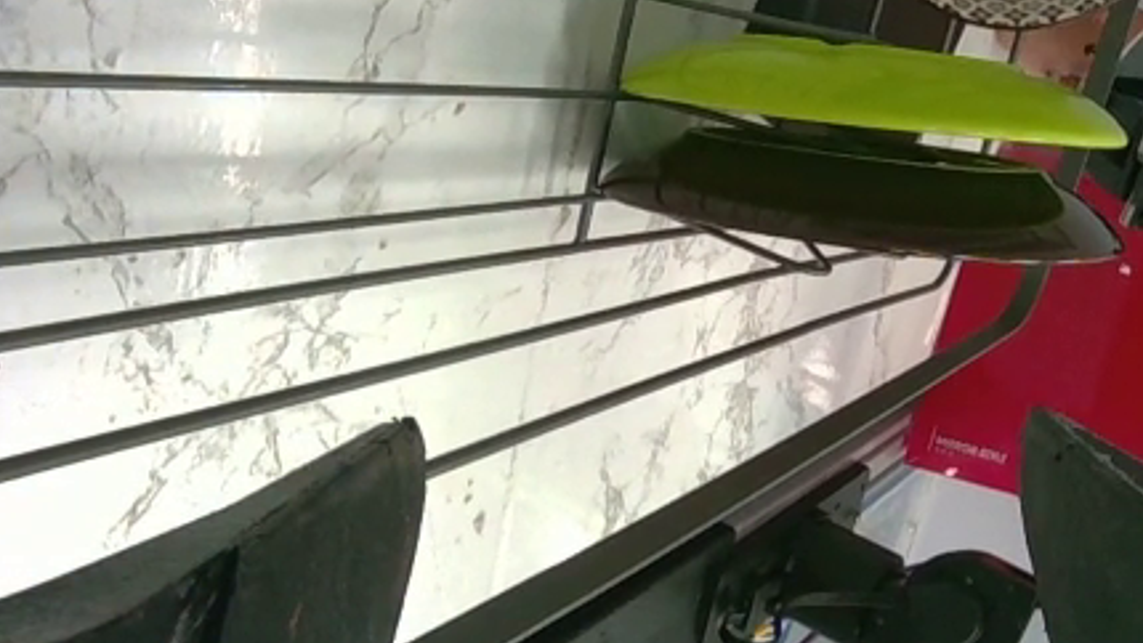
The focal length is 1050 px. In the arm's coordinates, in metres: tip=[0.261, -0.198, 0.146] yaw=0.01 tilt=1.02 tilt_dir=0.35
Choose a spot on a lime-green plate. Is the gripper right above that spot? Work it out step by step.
Lime-green plate: at (899, 89)
Spot straight below the gripper: (152, 190)
Offset right in the image ~ 0.131 m
Offset up in the image ~ 0.001 m
Image right, in the arm's axes = (cos(yaw), sin(yaw)) = (cos(0.01), sin(0.01)) = (1.000, 0.010)
Image up, in the arm's axes = (-sin(yaw), cos(yaw)) = (-0.010, 1.000)
Move = offset right * image right + offset up * image up = 0.131 * (1.000, 0.010) + 0.001 * (-0.010, 1.000) = (0.131, 0.002) m
Goal = tip + move = (0.261, -0.198) + (0.131, 0.002) = (0.392, -0.196) m
Length of the move = sqrt(0.131**2 + 0.002**2) = 0.131 m
Lined up (within 0.02 m)? 0.131 >= 0.02, so no
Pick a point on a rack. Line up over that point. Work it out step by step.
Rack: at (793, 6)
Spot straight below the gripper: (152, 190)
Offset right in the image ~ 0.256 m
Offset up in the image ~ -0.031 m (measured in the arm's xy plane; from this camera angle, the point appears above the landing spot)
Image right, in the arm's axes = (cos(yaw), sin(yaw)) = (cos(0.01), sin(0.01)) = (1.000, 0.010)
Image up, in the arm's axes = (-sin(yaw), cos(yaw)) = (-0.010, 1.000)
Move = offset right * image right + offset up * image up = 0.256 * (1.000, 0.010) + (-0.031) * (-0.010, 1.000) = (0.256, -0.028) m
Goal = tip + move = (0.261, -0.198) + (0.256, -0.028) = (0.517, -0.226) m
Length of the move = sqrt(0.256**2 + (-0.028)**2) = 0.258 m
Lined up before the move (within 0.02 m)? 0.258 >= 0.02, so no
